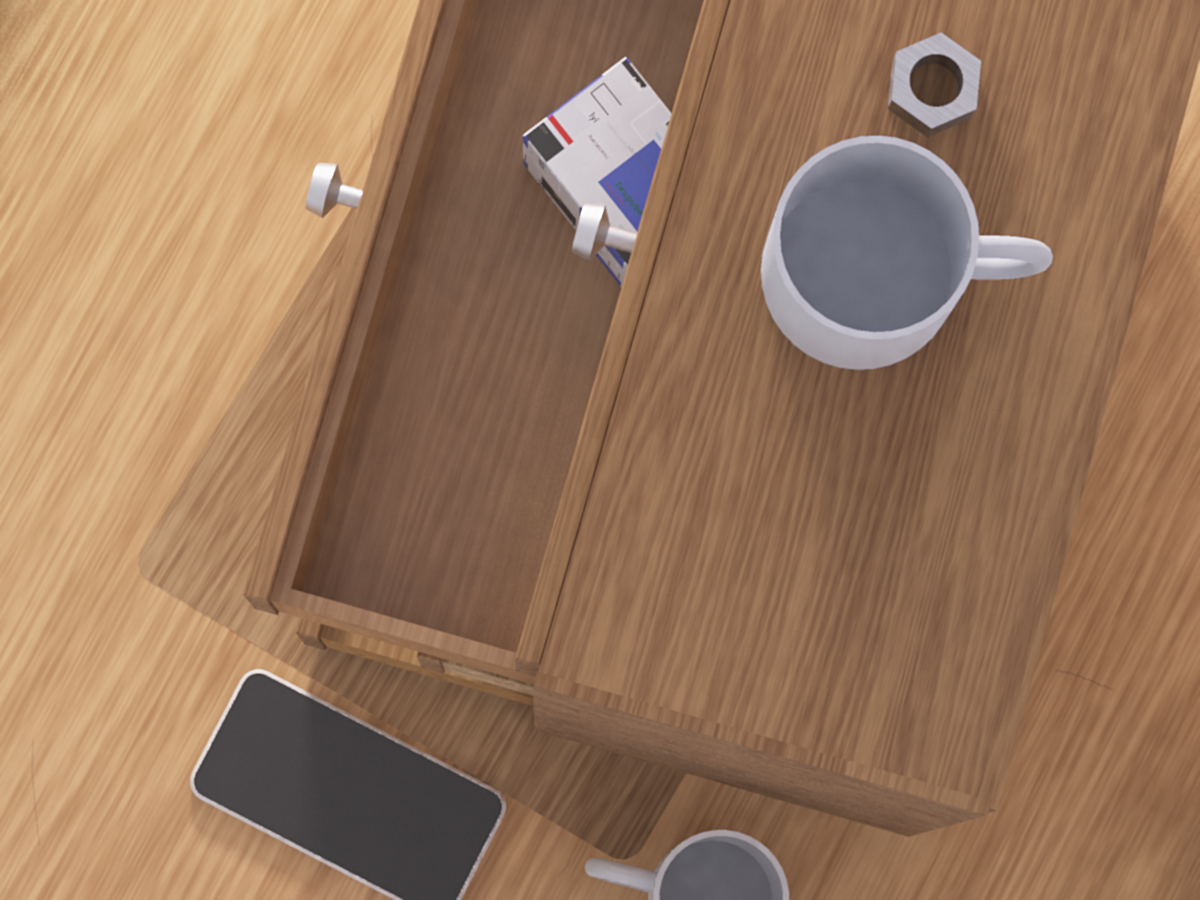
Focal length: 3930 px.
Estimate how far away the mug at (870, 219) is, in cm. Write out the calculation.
True span ≈ 9.2 cm
Edges: (825, 148), (939, 327)
Span in pixels = √((939 - 825)² + (327 - 148)²) = 212 px
Distance = focal length × true span / span in pixels = 3930 × 9.2 / 212 = 170.5 cm
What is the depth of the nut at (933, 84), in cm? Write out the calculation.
True span ≈ 4.7 cm
Edges: (929, 135), (939, 33)
Span in pixels = √((939 - 929)² + (135 - 33)²) = 102 px
Distance = focal length × true span / span in pixels = 3930 × 4.7 / 102 = 181.1 cm
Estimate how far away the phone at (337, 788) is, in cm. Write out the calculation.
True span ≈ 16.0 cm
Edges: (216, 726), (479, 861)
Span in pixels = √((479 - 216)² + (861 - 726)²) = 296 px
Distance = focal length × true span / span in pixels = 3930 × 16.0 / 296 = 212.4 cm
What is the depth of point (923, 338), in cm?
173.5
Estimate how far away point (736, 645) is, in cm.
176.1
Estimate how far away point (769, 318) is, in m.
1.779
